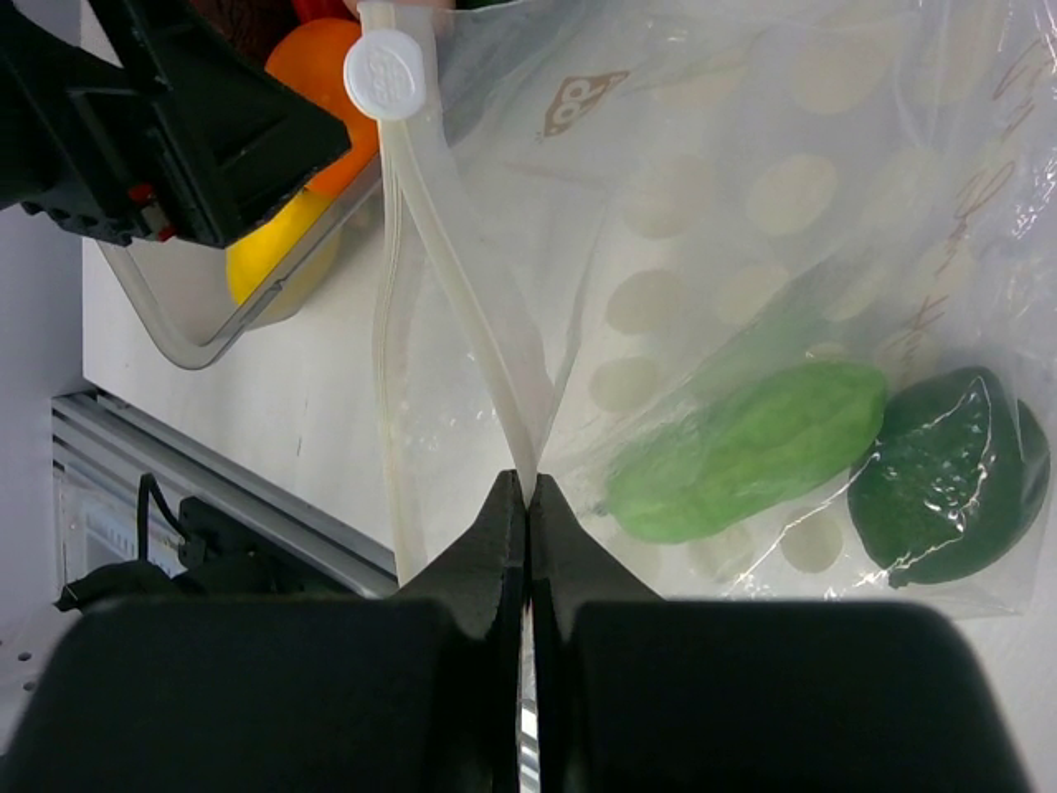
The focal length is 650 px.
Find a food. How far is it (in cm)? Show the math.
Pixel: (757, 450)
Edge pixels: (723, 398), (775, 503)
Size in the image = sqrt((775 - 723)**2 + (503 - 398)**2) = 117 px
Physical size ~ 5.7 cm
Distance from the camera = focal length * physical size / size in the image = 650 * 5.7 / 117 = 31.7 cm
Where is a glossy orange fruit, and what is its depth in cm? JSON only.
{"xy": [306, 61], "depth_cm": 30.0}
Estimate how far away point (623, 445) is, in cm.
35.2
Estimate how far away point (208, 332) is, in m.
0.41
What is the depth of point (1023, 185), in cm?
26.1
